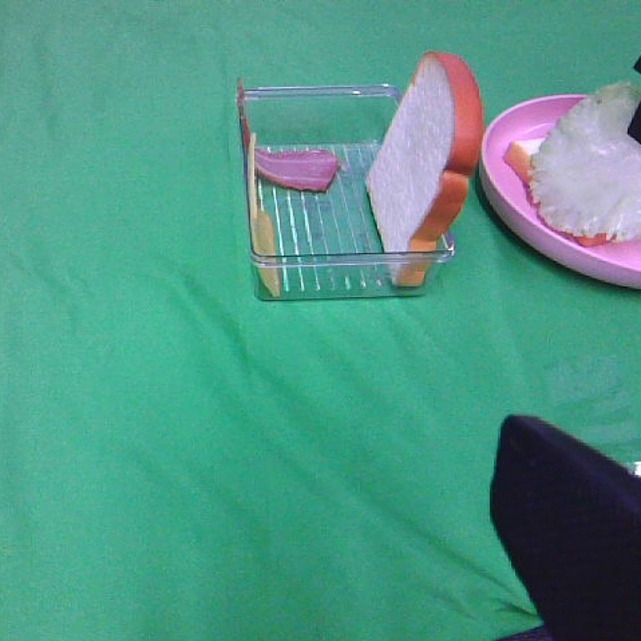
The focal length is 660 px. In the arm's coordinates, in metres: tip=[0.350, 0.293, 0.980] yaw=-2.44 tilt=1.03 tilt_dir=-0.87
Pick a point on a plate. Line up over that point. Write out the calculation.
Plate: at (629, 264)
Spot straight below the gripper: below the picture
Gap right in the picture ~ 0.272 m
Gap up in the picture ~ 0.241 m
Picture right, in the arm's axes = (cos(yaw), sin(yaw)) = (cos(-2.44), sin(-2.44)) = (-0.764, -0.645)
Picture up, in the arm's axes = (-sin(yaw), cos(yaw)) = (0.645, -0.764)
Move = gap right * picture right + gap up * picture up = 0.272 * (-0.764, -0.645) + 0.241 * (0.645, -0.764) = (-0.052, -0.360) m
Goal = tip + move = (0.350, 0.293) + (-0.052, -0.360) = (0.298, -0.067) m
Length of the move = sqrt((-0.052)**2 + (-0.360)**2) = 0.364 m
Lined up already (within 0.02 m)? 0.364 >= 0.02, so no
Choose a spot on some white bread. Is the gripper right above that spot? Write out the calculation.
White bread: at (424, 163)
Spot straight below the gripper: below the picture
Gap right in the picture ~ 0.127 m
Gap up in the picture ~ 0.274 m
Picture right, in the arm's axes = (cos(yaw), sin(yaw)) = (cos(-2.44), sin(-2.44)) = (-0.764, -0.645)
Picture up, in the arm's axes = (-sin(yaw), cos(yaw)) = (0.645, -0.764)
Move = gap right * picture right + gap up * picture up = 0.127 * (-0.764, -0.645) + 0.274 * (0.645, -0.764) = (0.080, -0.291) m
Goal = tip + move = (0.350, 0.293) + (0.080, -0.291) = (0.430, 0.002) m
Length of the move = sqrt(0.080**2 + (-0.291)**2) = 0.302 m
Lined up (within 0.02 m)? 0.302 >= 0.02, so no
